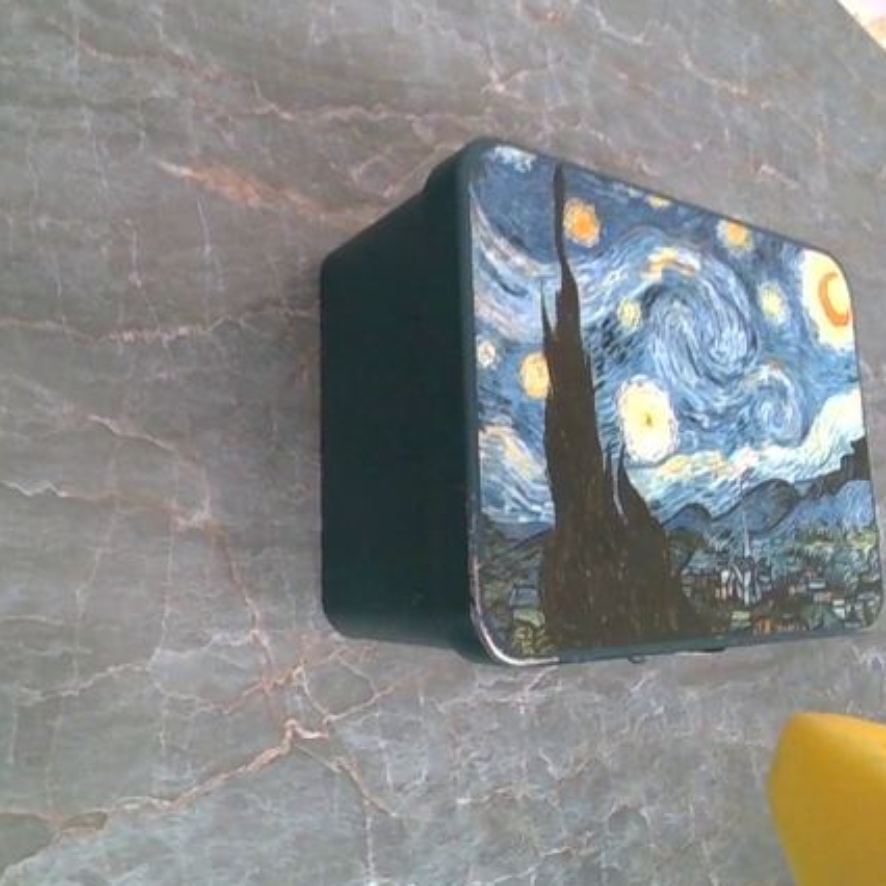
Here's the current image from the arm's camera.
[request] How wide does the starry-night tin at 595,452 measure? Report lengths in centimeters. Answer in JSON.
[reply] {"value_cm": 12.6}
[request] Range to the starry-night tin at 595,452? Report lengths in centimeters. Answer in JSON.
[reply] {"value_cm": 20.5}
